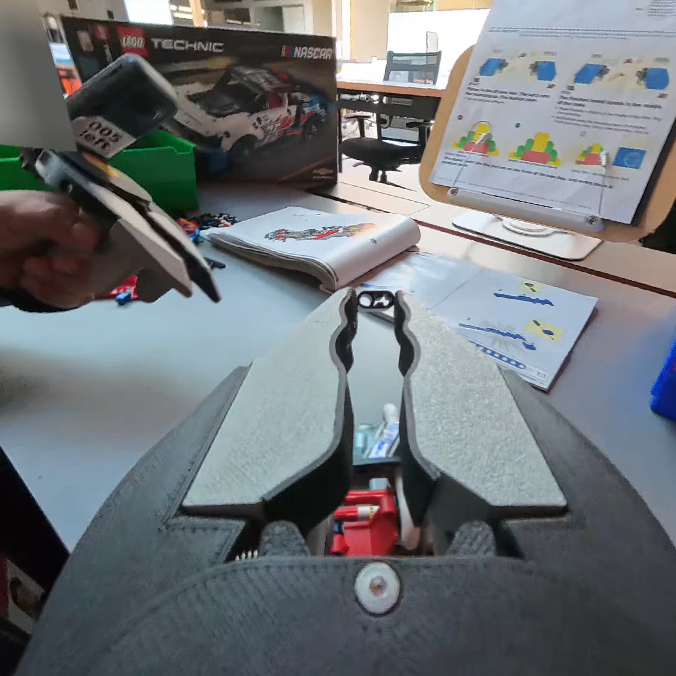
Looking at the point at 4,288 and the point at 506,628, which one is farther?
the point at 4,288

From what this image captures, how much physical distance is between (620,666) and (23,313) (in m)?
0.514

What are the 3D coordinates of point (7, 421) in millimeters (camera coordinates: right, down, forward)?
(-233, 59, 299)

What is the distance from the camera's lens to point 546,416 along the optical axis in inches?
3.03

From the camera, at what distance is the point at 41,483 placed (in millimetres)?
256

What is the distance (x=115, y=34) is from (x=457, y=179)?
618 millimetres

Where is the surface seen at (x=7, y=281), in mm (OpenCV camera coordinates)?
(-249, -44, 317)

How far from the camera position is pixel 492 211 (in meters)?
0.518

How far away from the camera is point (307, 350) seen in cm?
10.3

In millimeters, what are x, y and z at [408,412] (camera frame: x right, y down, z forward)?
(16, 16, 81)

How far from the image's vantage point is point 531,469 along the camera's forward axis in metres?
0.067

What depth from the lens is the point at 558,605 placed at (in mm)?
46

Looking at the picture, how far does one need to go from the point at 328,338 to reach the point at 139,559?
0.063 metres

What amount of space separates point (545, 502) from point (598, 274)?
21.65 inches

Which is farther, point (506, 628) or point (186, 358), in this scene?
point (186, 358)

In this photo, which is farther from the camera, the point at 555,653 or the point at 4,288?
the point at 4,288

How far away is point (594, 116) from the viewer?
449mm

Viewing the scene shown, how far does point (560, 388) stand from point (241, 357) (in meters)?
0.283

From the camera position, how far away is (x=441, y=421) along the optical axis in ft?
0.256

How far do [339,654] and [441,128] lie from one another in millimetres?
648

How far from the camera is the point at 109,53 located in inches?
26.44
